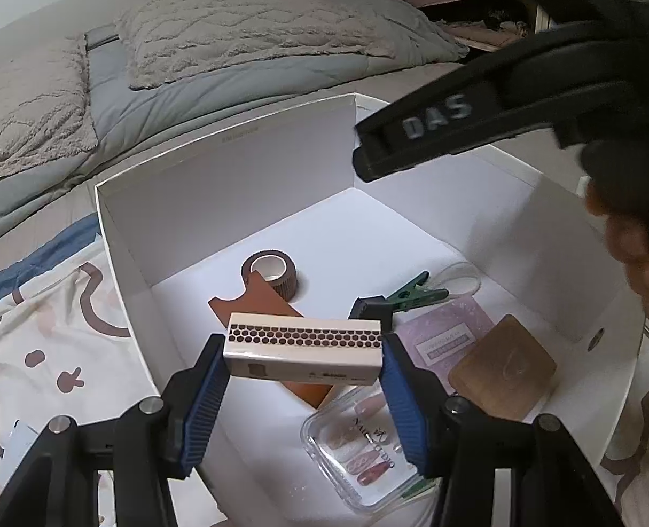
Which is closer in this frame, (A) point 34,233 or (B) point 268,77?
(A) point 34,233

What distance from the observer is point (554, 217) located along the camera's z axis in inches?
7.74

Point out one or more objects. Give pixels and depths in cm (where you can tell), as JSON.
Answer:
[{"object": "green clip", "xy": [411, 293], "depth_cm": 25.6}, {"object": "brown leather tag", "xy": [262, 307]}, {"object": "lilac card", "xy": [451, 331], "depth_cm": 23.4}, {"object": "white storage box", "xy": [133, 277]}, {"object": "patterned blanket", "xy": [10, 347]}, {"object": "brown tape roll", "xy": [271, 273], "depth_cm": 26.8}]

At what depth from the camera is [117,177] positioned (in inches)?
7.89

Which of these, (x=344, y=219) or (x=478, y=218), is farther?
(x=344, y=219)

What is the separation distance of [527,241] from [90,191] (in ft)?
2.03

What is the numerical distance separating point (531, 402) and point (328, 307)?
169mm

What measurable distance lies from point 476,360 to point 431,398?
5.77 inches

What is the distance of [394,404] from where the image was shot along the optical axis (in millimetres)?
93

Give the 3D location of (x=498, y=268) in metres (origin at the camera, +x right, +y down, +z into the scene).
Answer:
(0.154, 0.005, 0.262)

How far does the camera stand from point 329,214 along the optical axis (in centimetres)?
33.6

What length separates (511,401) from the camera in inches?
6.94

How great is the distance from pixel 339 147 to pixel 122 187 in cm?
21.4

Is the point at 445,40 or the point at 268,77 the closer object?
the point at 268,77

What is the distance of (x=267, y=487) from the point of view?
0.16 metres

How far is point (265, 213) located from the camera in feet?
1.03

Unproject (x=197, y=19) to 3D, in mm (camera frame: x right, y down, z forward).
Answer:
(-281, -566, 561)

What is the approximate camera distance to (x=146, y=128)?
0.53m
